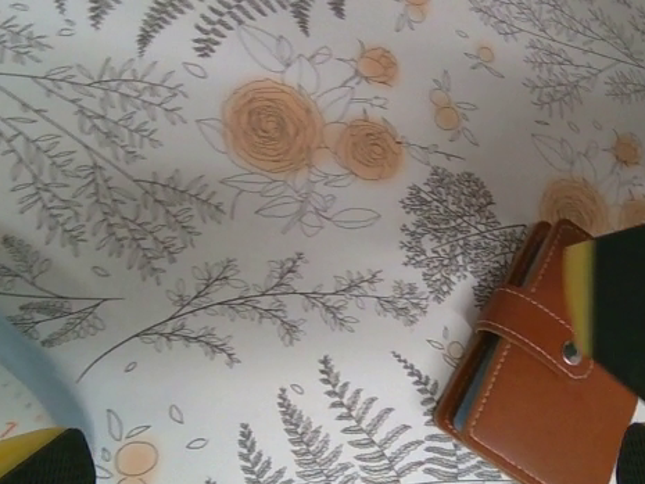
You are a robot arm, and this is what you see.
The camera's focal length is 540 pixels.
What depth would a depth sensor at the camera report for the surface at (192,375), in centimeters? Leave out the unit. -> 18.7
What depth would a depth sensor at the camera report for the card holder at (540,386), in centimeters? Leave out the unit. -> 20.2
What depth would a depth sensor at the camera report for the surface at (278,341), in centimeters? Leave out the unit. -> 19.8
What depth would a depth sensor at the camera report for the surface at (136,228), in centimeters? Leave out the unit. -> 19.2
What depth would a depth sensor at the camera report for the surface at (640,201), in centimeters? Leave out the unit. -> 26.6
